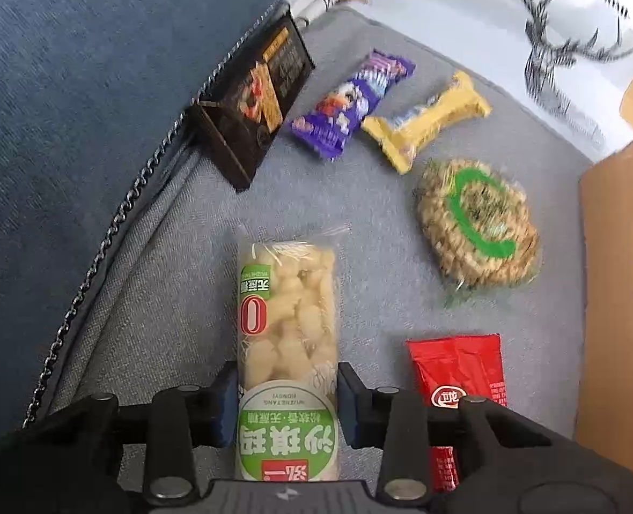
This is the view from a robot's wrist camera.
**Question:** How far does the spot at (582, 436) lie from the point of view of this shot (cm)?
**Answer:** 19.8 centimeters from the camera.

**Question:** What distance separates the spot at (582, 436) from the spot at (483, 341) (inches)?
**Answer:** About 4.4 inches apart.

